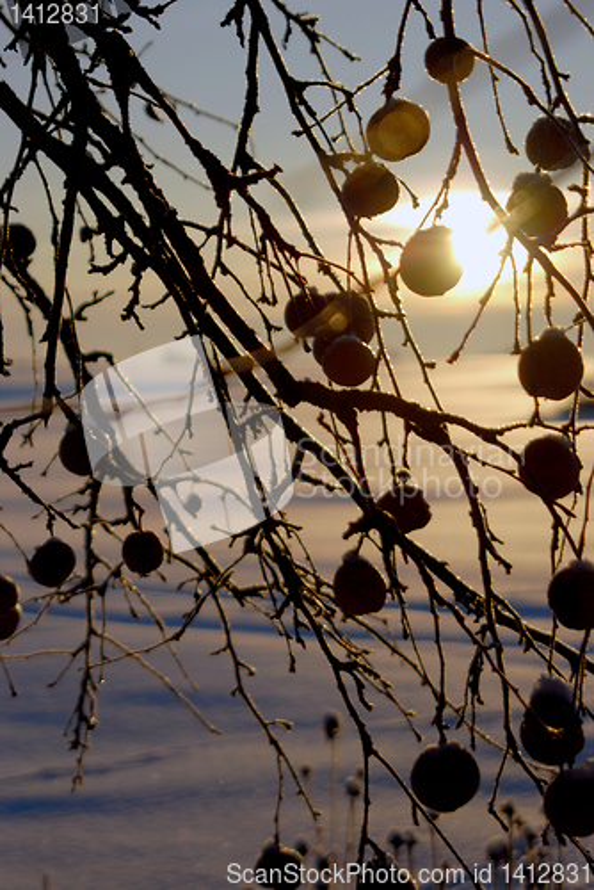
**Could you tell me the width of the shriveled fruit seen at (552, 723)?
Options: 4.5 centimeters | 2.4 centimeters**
4.5 centimeters

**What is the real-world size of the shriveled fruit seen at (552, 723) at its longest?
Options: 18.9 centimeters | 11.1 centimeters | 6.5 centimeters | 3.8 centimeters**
6.5 centimeters

